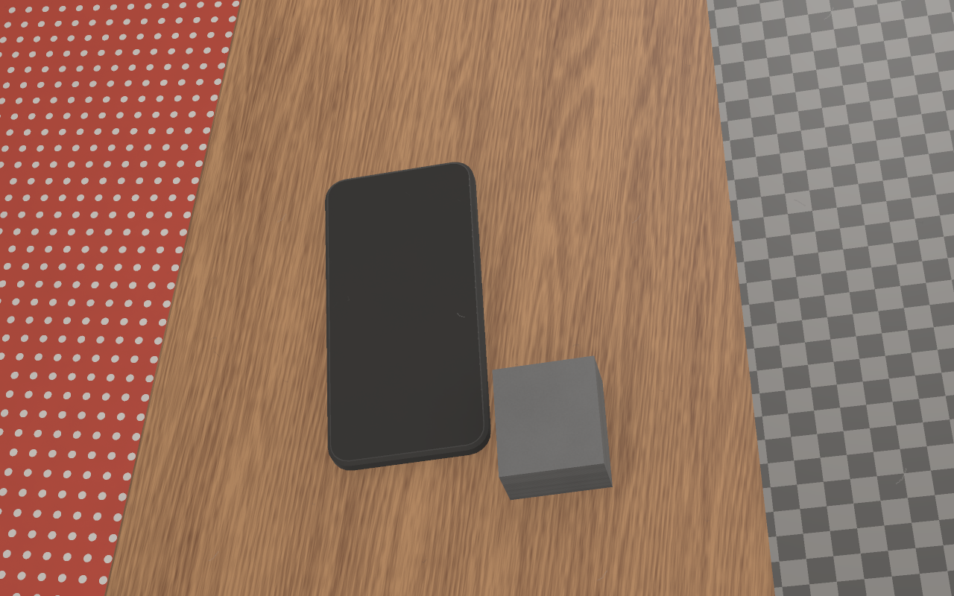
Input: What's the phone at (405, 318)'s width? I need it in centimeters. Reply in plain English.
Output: Edge to edge, the phone at (405, 318) spans 7.1 cm.
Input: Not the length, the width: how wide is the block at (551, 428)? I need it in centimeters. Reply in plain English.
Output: The real width of the block at (551, 428) is roughly 4.5 cm.
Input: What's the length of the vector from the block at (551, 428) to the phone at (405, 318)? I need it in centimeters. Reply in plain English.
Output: distance from the block at (551, 428) to the phone at (405, 318) is roughly 9.7 cm
